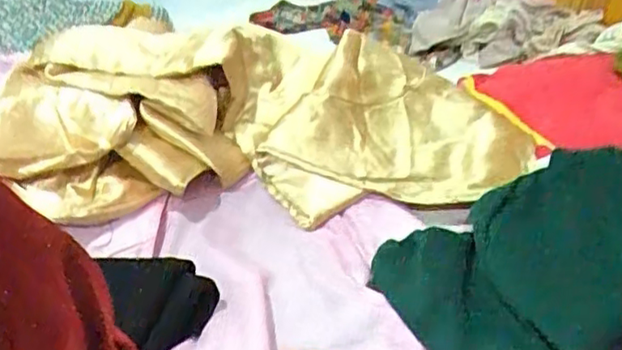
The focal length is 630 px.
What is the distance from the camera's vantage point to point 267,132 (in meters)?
0.875

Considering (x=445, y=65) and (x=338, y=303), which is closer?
(x=338, y=303)

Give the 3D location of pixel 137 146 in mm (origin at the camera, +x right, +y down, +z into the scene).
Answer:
(-225, -38, 804)

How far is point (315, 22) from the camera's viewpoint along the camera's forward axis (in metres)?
1.603

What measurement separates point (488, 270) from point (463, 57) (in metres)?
0.659

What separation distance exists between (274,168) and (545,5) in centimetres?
56.1

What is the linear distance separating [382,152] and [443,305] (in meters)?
0.247

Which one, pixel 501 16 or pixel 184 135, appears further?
pixel 501 16

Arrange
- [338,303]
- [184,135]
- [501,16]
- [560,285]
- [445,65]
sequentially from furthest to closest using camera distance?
1. [445,65]
2. [501,16]
3. [184,135]
4. [338,303]
5. [560,285]

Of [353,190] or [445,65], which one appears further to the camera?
[445,65]

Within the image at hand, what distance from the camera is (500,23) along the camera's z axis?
1.142 meters

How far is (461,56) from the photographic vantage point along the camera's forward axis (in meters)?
1.269

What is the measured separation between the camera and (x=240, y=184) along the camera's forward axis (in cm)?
86.3

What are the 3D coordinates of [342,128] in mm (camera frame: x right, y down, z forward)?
(41, -62, 867)

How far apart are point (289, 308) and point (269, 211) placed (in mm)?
175

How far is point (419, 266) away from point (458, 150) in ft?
0.674

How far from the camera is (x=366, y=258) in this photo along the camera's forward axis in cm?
76.2

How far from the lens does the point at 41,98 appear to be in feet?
2.784

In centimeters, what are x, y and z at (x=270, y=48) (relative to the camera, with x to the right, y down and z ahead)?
(-5.7, -17.5, 89.2)

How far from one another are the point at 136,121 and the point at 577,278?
0.549 meters

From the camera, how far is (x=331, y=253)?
2.567 feet

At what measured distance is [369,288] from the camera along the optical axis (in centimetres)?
73.2

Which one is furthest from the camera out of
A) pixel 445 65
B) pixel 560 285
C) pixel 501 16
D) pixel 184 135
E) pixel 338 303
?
pixel 445 65
